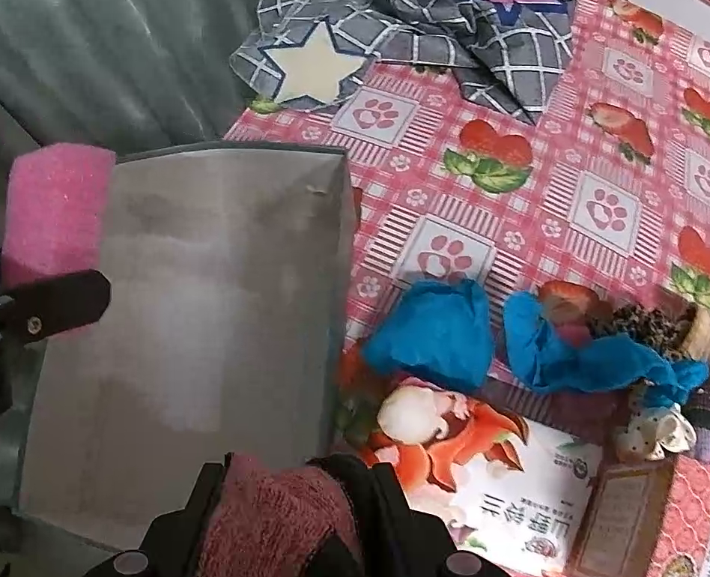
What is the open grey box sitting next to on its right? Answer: It is next to a table covering printed with strawberries and paw prints, with some small items on it.
Could you figure out which of the printed carton at x=511, y=490 and the dark red knitted cloth at x=271, y=542 is farther away? Answer: The printed carton
Need to know how much deeper the surface at x=18, y=306 is than the surface at x=458, y=566. [meters] Answer: Approx. 0.032 m
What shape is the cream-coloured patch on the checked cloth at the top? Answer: It is a five-pointed star.
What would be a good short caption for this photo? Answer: Robot gripper above a cluttered table
